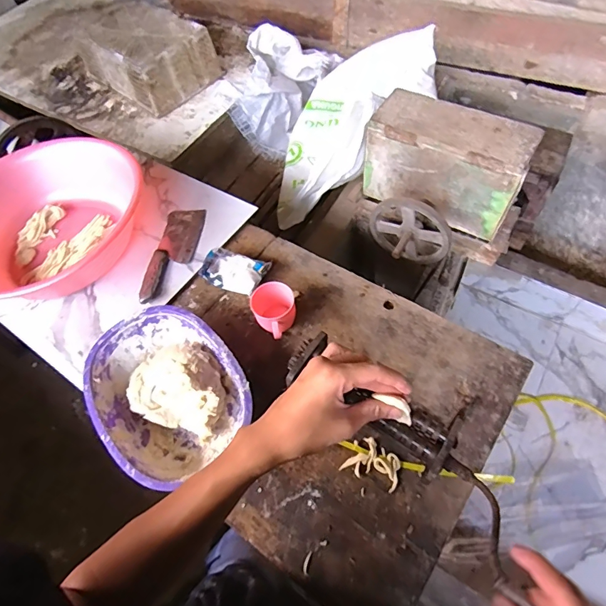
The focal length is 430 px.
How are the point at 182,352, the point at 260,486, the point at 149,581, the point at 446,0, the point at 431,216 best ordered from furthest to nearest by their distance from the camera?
the point at 446,0 → the point at 431,216 → the point at 182,352 → the point at 260,486 → the point at 149,581

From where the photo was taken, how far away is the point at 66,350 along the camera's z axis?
2.562 feet

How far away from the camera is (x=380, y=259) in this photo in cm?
124.2

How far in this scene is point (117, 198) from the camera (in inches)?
40.33

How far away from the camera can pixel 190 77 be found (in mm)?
1561

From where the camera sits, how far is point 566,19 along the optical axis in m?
1.329

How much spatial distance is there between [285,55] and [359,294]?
1.235 metres

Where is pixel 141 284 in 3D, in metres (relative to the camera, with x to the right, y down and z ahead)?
(-0.311, -0.035, 0.817)

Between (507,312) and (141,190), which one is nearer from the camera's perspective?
(141,190)

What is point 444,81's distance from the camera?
1.529m

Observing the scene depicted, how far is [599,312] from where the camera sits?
150.3 centimetres

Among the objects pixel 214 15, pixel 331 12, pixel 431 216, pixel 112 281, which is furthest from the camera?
pixel 214 15

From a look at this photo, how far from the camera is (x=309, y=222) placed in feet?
4.557

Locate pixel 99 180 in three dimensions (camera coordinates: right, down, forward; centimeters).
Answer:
(-47.8, -28.8, 99.9)

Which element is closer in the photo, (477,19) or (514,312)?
(477,19)

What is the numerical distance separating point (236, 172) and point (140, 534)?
1.439 meters

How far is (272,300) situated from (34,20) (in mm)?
2184

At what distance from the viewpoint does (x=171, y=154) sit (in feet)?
4.569

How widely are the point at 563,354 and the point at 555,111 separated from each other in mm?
870

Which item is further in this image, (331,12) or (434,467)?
(331,12)

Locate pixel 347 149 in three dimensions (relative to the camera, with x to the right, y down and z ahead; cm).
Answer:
(12.2, -41.8, 115.7)

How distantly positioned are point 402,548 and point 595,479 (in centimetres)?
114.1

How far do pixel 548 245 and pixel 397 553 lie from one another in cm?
176.3
